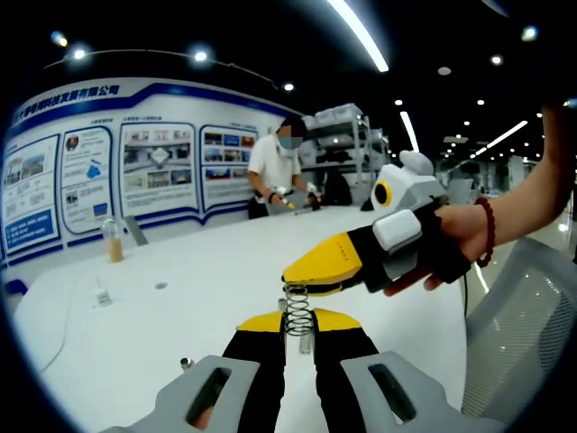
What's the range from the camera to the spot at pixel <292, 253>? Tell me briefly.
It's about 0.61 metres away.
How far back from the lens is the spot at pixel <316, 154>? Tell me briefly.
Close to 2.66 metres.
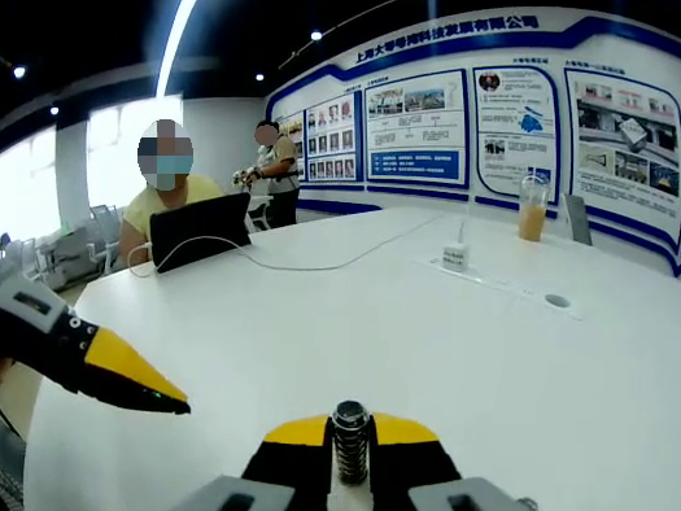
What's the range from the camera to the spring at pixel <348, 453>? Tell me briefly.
It's about 0.10 metres away.
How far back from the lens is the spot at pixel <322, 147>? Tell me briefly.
Close to 3.37 metres.
